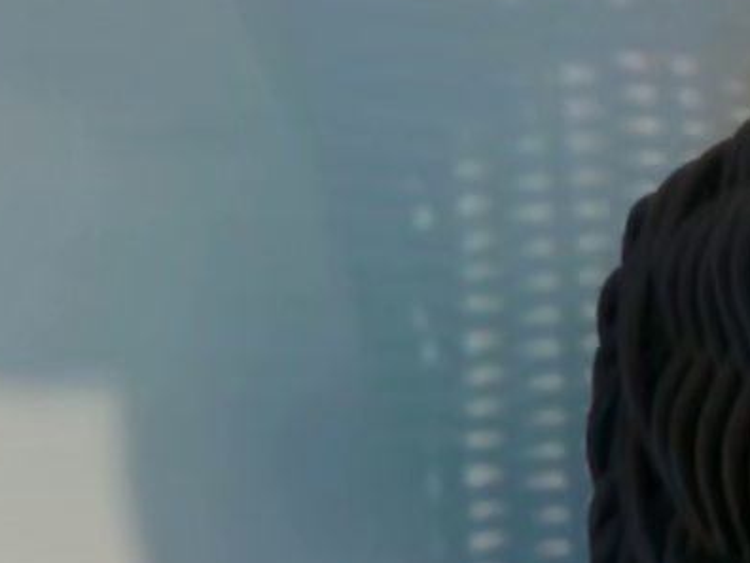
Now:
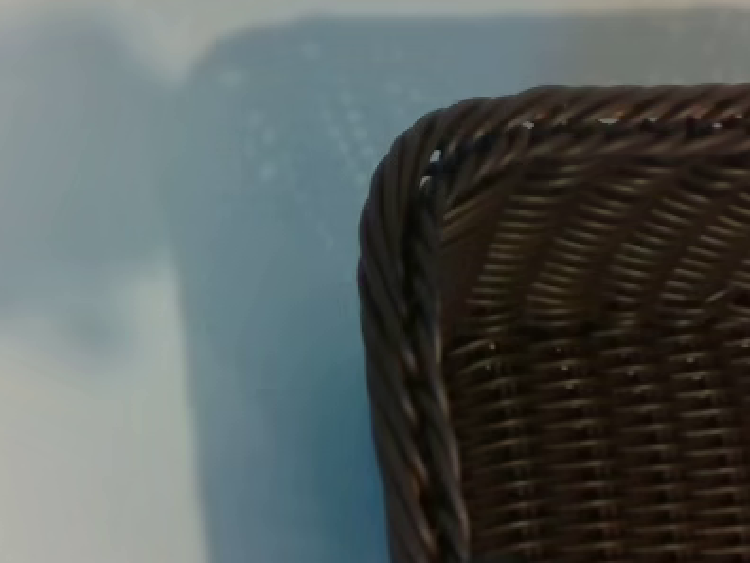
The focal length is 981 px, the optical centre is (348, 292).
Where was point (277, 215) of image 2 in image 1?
[456, 36]
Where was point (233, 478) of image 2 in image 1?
[358, 419]
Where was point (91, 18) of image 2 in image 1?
out of view
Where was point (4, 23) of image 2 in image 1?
out of view
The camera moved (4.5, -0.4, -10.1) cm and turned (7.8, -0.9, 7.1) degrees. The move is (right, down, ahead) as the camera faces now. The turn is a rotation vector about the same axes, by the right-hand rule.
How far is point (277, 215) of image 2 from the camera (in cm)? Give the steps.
Match in image 1: (456, 36)
Lens distortion: small
With the camera's turn undone = (456, 36) rotated by (-7.8, 0.9, -7.1) degrees = (445, 162)
Parallax in x = 445 - 277 = 168 px
Pixels from centre = 445 - 348 = 97 px
Depth = (focal length × move right - pixels from centre × move ahead) / parallax = (981 × 4.5 - 97 × (-10.1)) / 168 = (4414.5 - (-979.7)) / 168 = 5394.2 / 168 = 32.1 cm
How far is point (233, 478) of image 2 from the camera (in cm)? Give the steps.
Match in image 1: (358, 419)
Lens distortion: small
With the camera's turn undone = (358, 419) rotated by (-7.8, 0.9, -7.1) degrees = (398, 555)
Parallax in x = 398 - 233 = 165 px
Pixels from centre = 398 - 348 = 50 px
Depth = (focal length × move right - pixels from centre × move ahead) / parallax = (981 × 4.5 - 50 × (-10.1)) / 165 = (4414.5 - (-505)) / 165 = 4919.5 / 165 = 29.8 cm
